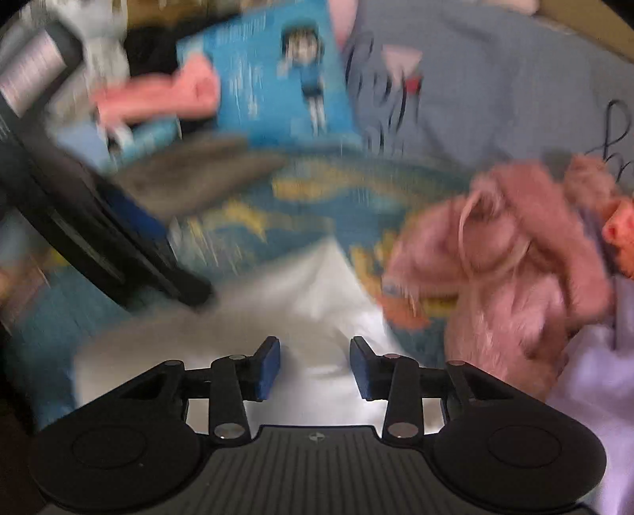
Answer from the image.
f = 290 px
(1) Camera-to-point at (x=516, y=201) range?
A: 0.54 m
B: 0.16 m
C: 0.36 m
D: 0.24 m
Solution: D
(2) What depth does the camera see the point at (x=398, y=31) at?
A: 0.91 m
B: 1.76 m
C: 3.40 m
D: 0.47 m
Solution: D
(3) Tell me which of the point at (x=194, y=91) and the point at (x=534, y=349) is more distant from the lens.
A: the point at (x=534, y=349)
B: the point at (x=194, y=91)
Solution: B
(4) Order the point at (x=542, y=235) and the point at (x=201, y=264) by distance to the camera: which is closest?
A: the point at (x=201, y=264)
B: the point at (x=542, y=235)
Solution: B
